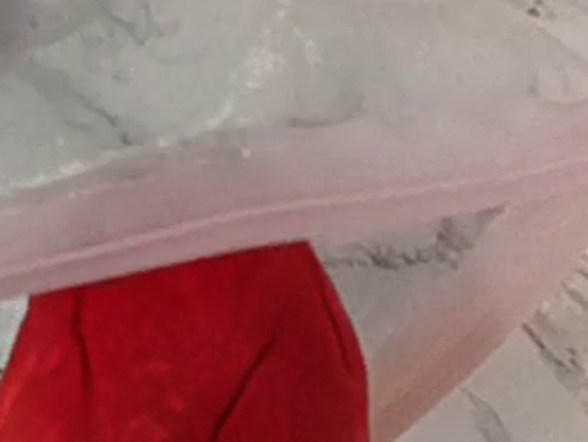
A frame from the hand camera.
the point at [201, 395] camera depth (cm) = 8.5
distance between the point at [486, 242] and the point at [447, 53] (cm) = 4.4
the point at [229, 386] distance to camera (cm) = 8.6
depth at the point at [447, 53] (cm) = 17.8
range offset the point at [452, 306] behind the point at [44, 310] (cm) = 8.4
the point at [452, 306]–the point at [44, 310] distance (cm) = 10.6
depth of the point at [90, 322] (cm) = 8.7
